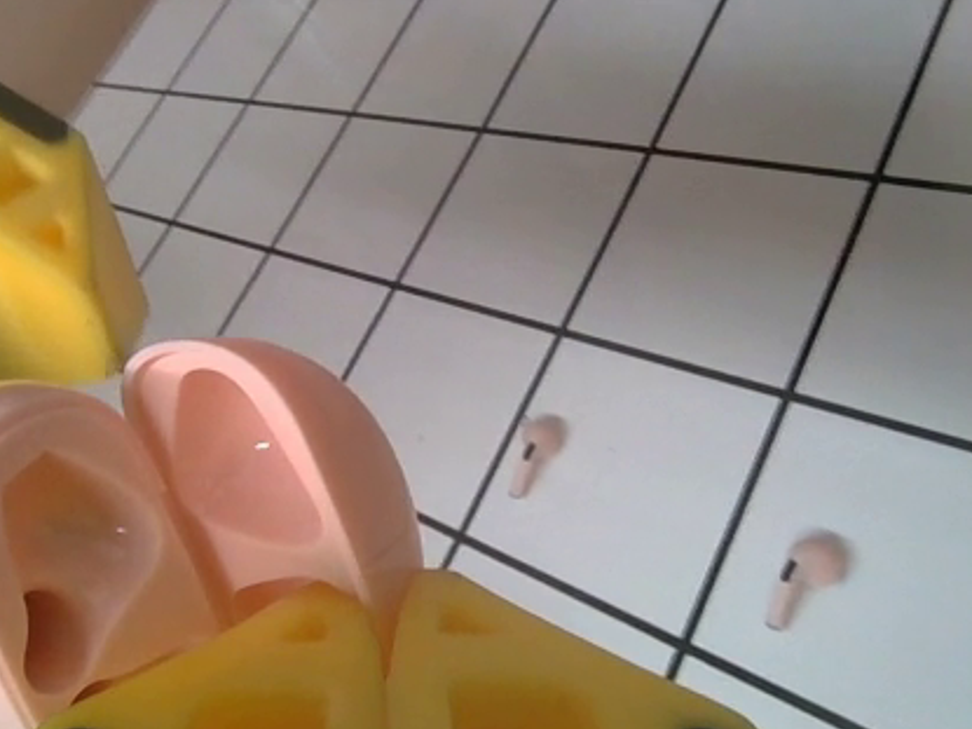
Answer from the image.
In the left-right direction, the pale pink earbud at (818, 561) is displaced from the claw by 5.9 inches right.
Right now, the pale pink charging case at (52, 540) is 1.3 inches from the gripper tips.
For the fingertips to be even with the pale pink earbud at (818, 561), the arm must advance 6.7 inches.
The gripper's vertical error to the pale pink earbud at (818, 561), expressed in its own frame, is 5.8 inches down.
